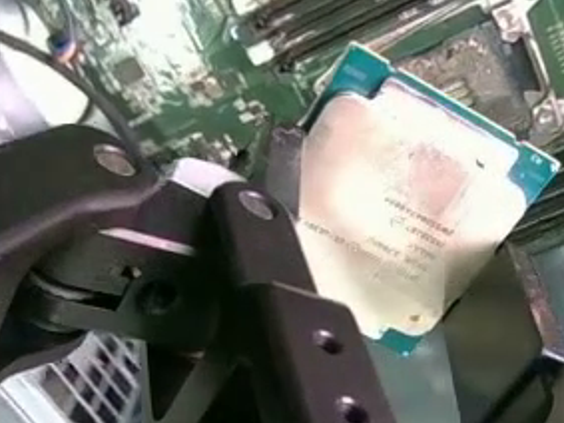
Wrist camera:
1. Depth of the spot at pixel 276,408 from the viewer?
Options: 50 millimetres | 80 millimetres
80 millimetres
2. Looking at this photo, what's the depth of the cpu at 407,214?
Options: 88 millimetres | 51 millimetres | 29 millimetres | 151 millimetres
151 millimetres
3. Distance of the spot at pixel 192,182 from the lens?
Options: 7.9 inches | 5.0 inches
5.0 inches
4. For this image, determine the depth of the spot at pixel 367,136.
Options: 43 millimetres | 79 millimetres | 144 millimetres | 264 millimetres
144 millimetres
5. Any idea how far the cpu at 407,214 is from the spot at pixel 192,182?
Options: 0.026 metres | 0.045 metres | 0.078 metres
0.045 metres
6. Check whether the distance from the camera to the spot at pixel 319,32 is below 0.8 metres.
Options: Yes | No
Yes
